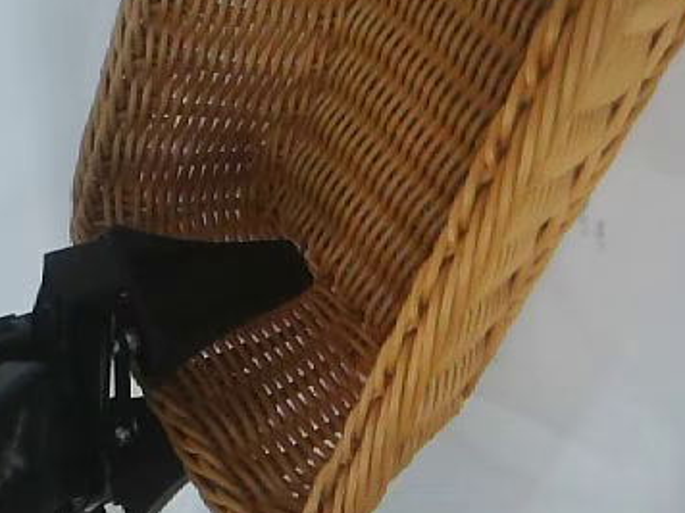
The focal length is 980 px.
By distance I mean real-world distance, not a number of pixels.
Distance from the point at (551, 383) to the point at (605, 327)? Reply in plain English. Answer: The direct distance between the point at (605, 327) and the point at (551, 383) works out to 28 mm.
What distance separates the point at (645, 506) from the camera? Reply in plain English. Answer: The distance between the lens and the point at (645, 506) is 292 mm.
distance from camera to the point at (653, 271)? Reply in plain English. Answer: The distance from the camera to the point at (653, 271) is 283 mm.
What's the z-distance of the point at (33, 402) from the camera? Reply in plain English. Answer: The point at (33, 402) appears at a camera distance of 118 mm.
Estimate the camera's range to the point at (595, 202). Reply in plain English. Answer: The camera is separated from the point at (595, 202) by 296 mm.
